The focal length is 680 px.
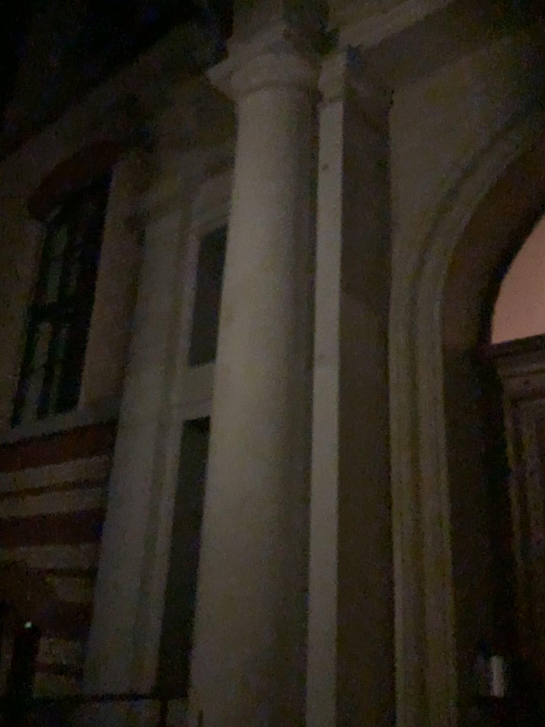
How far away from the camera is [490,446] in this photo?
4336 mm

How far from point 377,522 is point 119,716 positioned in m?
1.75

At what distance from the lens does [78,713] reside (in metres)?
2.95

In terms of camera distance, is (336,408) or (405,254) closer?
(336,408)

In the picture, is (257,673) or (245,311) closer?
(257,673)

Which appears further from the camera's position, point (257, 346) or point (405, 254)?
point (405, 254)

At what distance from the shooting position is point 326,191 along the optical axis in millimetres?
4573

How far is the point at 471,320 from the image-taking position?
4636 mm

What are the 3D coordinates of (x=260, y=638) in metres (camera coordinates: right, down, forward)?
(-0.06, 1.40, 3.46)

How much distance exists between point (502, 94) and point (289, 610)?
3.51m

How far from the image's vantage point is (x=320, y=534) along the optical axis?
12.3 feet

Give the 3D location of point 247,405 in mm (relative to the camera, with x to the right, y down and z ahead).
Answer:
(-140, 242, 3898)

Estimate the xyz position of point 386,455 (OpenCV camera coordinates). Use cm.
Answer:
(70, 56, 416)

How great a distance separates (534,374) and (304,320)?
5.16 feet

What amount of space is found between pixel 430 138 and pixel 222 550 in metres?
3.20

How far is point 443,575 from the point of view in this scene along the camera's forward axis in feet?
12.8

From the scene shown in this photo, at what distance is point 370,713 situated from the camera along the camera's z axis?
367 centimetres

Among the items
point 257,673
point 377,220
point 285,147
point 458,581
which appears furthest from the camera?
point 377,220

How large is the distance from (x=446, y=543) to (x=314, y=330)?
1.49 meters

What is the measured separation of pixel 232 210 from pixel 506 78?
2.00 metres

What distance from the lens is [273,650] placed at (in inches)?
136

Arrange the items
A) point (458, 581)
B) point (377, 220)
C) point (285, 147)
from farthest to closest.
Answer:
point (377, 220)
point (285, 147)
point (458, 581)

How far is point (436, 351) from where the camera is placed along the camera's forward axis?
4383 mm
